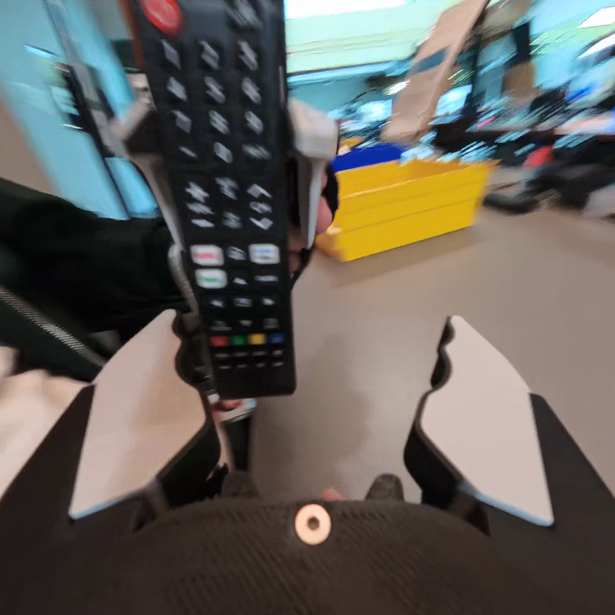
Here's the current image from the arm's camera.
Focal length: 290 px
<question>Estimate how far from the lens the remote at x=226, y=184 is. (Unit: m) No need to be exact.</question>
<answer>0.11</answer>
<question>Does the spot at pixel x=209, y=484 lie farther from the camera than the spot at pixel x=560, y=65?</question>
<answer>Nope.</answer>
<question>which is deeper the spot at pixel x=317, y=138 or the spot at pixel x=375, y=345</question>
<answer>spot at pixel x=375, y=345</answer>
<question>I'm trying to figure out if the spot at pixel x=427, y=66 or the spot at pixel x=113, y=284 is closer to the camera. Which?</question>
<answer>spot at pixel x=113, y=284</answer>
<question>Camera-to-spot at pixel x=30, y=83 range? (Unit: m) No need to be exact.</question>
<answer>3.28</answer>
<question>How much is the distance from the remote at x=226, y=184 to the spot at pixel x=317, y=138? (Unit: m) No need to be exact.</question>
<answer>0.04</answer>
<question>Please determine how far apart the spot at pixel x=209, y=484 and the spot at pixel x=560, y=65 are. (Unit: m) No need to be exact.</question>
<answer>7.36</answer>
